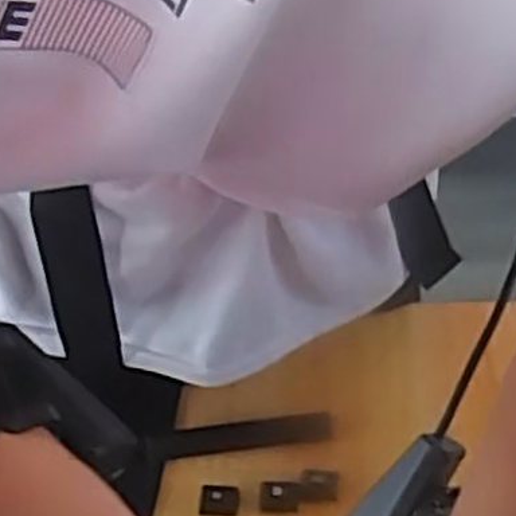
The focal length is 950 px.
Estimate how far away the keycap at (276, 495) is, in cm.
56.5
